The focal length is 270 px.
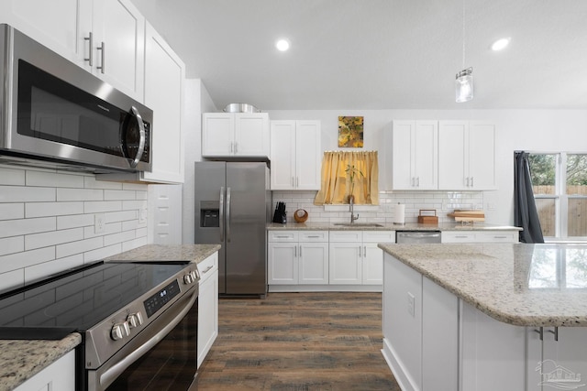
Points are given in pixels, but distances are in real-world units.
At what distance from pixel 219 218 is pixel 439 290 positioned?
2.64 meters

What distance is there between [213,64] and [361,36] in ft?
5.85

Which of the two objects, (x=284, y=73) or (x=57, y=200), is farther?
(x=284, y=73)

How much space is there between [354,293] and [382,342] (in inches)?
49.5

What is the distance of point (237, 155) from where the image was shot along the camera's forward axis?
12.0 ft

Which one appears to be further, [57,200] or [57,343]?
[57,200]

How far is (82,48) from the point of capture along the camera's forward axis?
3.87 ft

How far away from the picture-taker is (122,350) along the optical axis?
2.97 ft

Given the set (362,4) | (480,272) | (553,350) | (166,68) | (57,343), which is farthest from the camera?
(362,4)

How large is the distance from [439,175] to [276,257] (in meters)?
2.59

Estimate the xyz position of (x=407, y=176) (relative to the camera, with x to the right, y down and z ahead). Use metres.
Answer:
(1.64, -0.28, 3.91)

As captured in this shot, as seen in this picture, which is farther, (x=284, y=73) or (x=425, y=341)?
(x=284, y=73)

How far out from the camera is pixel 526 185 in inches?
165

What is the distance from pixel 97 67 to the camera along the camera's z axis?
1.26 meters

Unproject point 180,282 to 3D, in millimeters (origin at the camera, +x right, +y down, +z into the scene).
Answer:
(-571, 439, 1370)

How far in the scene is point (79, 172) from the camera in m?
1.53

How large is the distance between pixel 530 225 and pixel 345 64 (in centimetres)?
373

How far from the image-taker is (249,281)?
340cm

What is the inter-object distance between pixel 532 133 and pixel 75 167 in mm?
5702

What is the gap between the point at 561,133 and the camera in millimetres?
4250

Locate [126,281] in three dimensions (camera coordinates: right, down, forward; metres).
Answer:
(-0.77, 0.40, 1.25)

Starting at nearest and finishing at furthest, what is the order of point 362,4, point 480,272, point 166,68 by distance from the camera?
point 480,272 → point 166,68 → point 362,4

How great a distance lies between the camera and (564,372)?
108 cm
